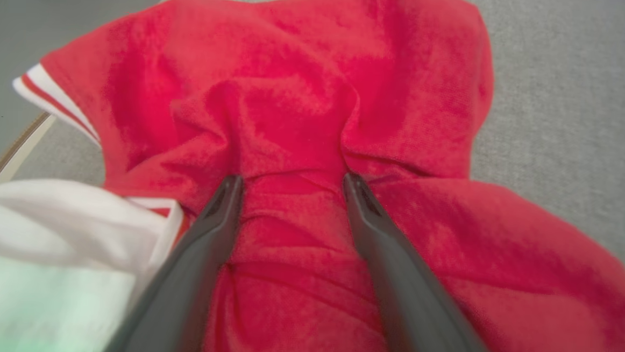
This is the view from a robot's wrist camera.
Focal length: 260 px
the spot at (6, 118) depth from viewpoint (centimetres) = 67.2
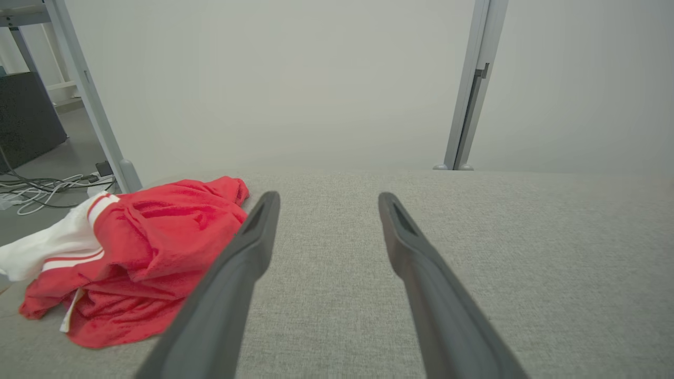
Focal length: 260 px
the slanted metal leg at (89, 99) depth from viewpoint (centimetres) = 70.6
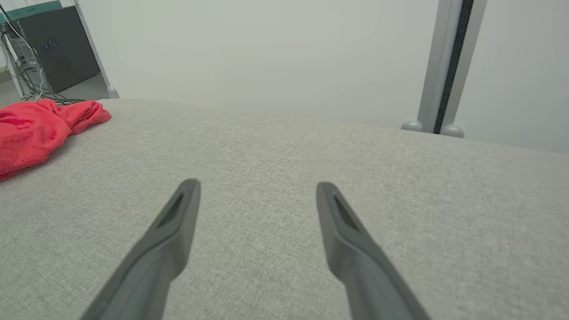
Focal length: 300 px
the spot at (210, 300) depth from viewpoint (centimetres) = 16.1
